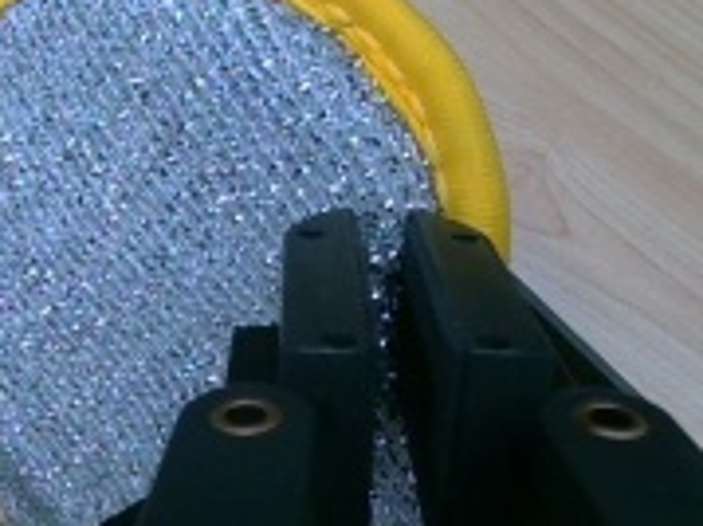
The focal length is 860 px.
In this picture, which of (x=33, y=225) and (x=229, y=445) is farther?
(x=33, y=225)

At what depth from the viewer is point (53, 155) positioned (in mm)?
116

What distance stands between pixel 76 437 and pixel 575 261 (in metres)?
0.162

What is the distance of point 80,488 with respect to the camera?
0.417ft

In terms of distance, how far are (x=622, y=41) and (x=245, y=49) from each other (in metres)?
0.207

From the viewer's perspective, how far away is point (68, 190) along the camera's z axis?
116 millimetres

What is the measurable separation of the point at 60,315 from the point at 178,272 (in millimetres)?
22

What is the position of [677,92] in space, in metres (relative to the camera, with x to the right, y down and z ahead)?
(0.101, -0.053, 0.271)

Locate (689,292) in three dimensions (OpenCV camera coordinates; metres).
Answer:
(0.095, 0.008, 0.245)

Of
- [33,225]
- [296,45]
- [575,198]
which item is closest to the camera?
[296,45]

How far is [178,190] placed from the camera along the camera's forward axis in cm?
11.0

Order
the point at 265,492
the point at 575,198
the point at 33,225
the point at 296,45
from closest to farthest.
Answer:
the point at 265,492 < the point at 296,45 < the point at 33,225 < the point at 575,198

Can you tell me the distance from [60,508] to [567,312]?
0.154 m

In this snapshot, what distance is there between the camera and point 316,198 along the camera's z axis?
0.343 ft

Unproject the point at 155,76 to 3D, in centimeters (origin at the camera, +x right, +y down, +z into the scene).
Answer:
(-2.5, -2.3, 10.6)

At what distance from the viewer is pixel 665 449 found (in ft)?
0.224

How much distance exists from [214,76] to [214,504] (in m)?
0.058

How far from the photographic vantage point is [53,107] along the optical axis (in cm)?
11.3

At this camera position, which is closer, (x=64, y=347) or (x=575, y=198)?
(x=64, y=347)

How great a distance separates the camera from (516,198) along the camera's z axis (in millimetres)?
253

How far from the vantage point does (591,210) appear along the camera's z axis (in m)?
0.253

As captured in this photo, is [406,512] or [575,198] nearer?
[406,512]
